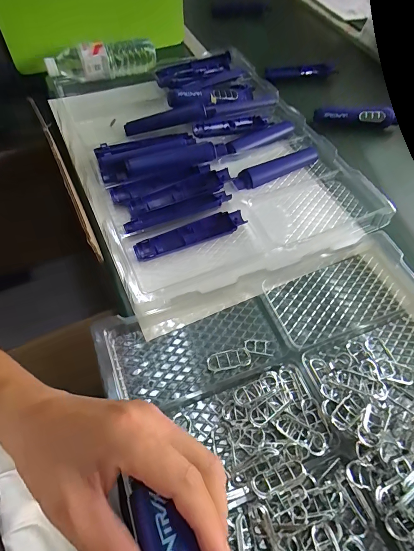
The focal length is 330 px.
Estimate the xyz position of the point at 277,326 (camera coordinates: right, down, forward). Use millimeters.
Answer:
(91, 66, 422)

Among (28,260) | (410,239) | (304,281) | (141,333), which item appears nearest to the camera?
(141,333)

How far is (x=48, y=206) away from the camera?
0.726 meters

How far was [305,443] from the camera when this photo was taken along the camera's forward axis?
1.108 feet

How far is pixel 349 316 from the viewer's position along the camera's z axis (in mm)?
436

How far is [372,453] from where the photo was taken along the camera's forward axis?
33.5 centimetres

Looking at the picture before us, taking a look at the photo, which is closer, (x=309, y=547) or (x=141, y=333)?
(x=309, y=547)

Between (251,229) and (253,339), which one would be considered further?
(251,229)

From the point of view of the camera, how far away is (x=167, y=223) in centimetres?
48.0

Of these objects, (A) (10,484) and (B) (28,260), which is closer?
(A) (10,484)

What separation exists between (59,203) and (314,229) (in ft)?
1.789

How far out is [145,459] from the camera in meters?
0.180

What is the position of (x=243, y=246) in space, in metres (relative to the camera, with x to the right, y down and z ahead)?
(0.053, -0.042, 0.474)

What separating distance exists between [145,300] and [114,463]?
233 mm

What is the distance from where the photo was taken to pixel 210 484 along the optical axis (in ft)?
0.635

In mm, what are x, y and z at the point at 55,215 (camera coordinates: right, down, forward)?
(-348, -138, 753)

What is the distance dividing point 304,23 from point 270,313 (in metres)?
1.061

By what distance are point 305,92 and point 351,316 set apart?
22.94 inches

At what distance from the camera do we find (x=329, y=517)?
0.310 m

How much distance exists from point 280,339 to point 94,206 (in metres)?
0.332

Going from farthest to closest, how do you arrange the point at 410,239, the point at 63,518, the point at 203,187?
1. the point at 410,239
2. the point at 203,187
3. the point at 63,518

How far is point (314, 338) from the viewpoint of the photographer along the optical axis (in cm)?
41.7

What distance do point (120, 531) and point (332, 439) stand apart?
25.1cm
